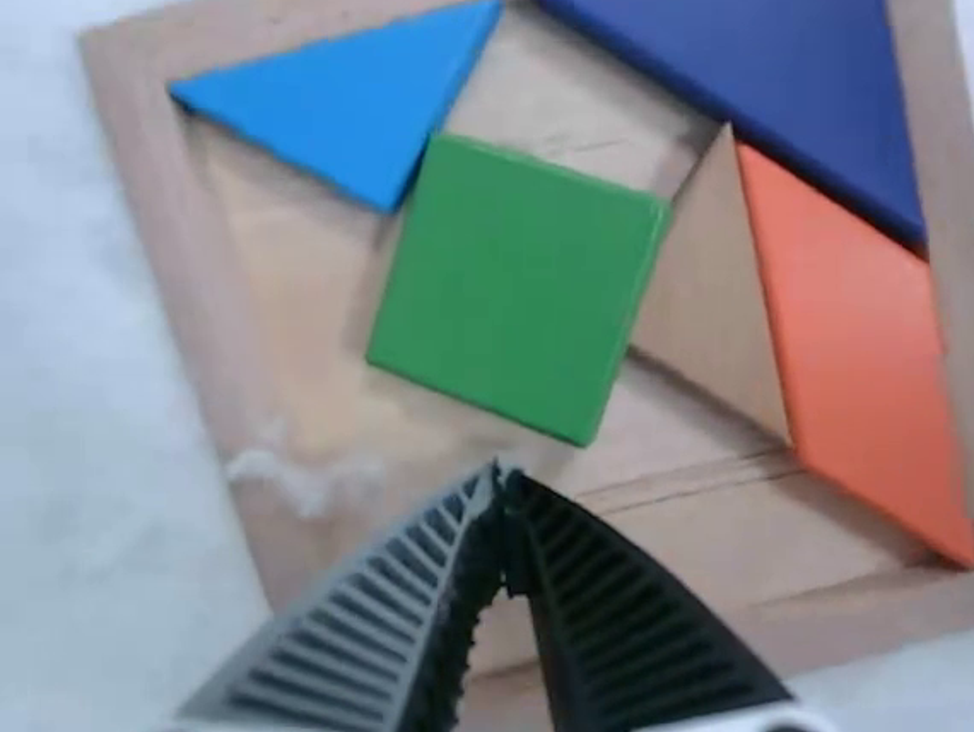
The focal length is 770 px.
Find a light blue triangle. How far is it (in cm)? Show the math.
Location: (351, 98)
Endpoints: (333, 38), (379, 212)
Span in the image = √((379 − 333)² + (212 − 38)²) = 180 px
True span ≈ 2.4 cm
Depth = focal length × true span / span in the image = 770 × 2.4 / 180 = 10.3 cm
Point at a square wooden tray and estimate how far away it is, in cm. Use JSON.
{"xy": [180, 288], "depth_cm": 11.5}
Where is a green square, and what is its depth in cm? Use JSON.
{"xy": [515, 288], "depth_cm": 11.3}
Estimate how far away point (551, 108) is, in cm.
11.6
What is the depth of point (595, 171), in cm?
11.7
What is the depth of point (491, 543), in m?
0.116
